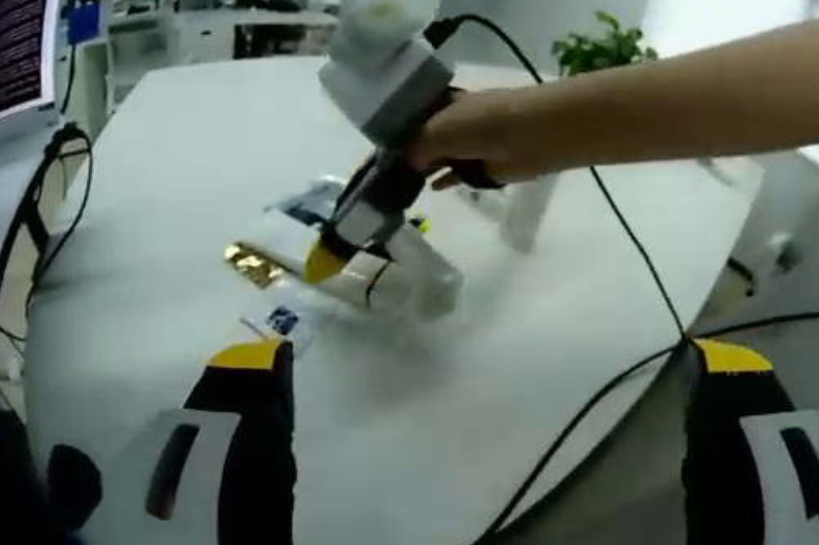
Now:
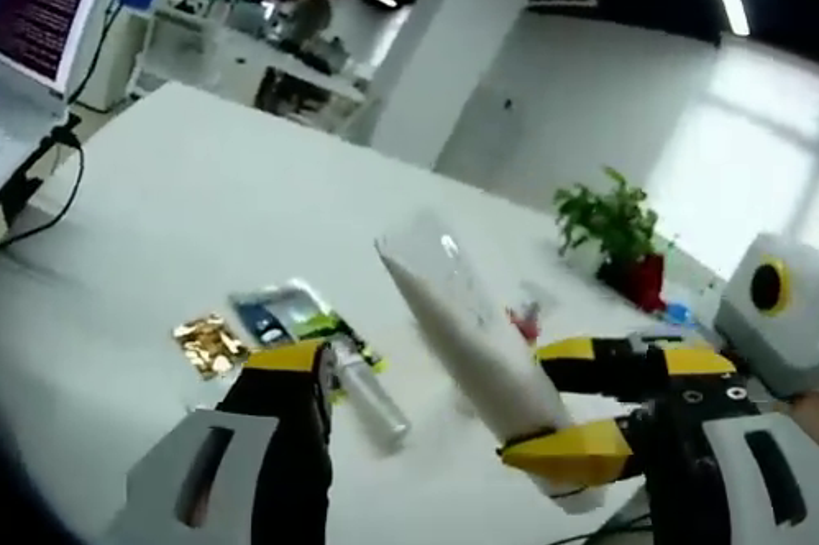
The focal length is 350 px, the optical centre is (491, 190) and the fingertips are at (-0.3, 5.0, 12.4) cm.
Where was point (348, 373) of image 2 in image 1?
[395, 238]
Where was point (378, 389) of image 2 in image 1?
[426, 250]
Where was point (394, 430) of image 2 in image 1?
[446, 284]
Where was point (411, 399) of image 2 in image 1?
[462, 251]
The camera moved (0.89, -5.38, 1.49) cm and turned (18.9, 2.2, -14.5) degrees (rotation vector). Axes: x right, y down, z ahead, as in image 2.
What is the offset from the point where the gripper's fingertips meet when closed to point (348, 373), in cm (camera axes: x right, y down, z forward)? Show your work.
In image 1: (395, 238)
Lens distortion: too large to triangulate
Depth by eye ≈ 27.2 cm
Right of the camera ≈ -13.2 cm
Down from the camera ≈ 16.9 cm
Offset = (right, down, depth) - fingertips = (-13.2, 16.9, 27.2) - (-0.3, 5.0, 12.4) = (-12.9, 11.9, 14.8) cm
Would the fingertips close on that exact spot? no
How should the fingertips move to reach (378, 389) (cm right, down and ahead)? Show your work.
In image 1: (426, 250)
Lens distortion: too large to triangulate
Depth by eye ≈ 27.4 cm
Right of the camera ≈ -10.5 cm
Down from the camera ≈ 18.5 cm
Offset = (right, down, depth) - fingertips = (-10.5, 18.5, 27.4) - (-0.3, 5.0, 12.4) = (-10.2, 13.5, 15.0) cm
Would the fingertips close on that exact spot? no
